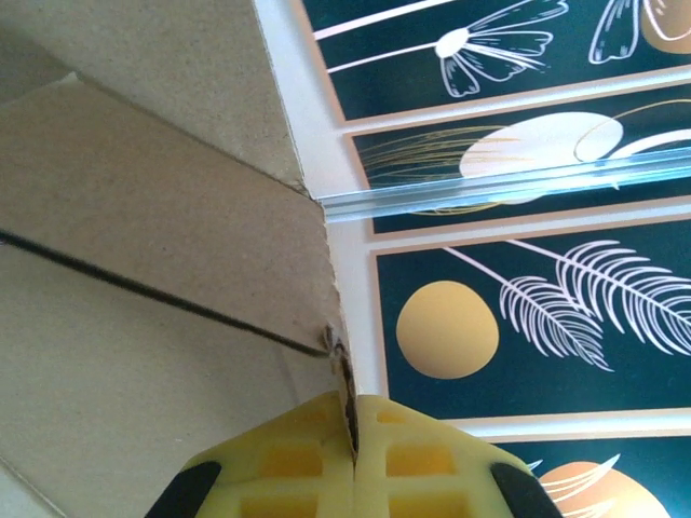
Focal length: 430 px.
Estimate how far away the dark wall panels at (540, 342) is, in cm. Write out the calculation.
Actual size ≈ 30.8 cm
Opposite edges: (532, 237), (547, 413)
Size in the image = √((547 − 532)² + (413 − 237)²) = 177 px
Distance = focal length × actual size / size in the image = 430 × 30.8 / 177 = 74.8 cm
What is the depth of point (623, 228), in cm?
75.1
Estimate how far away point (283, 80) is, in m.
0.476
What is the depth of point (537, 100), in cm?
55.4
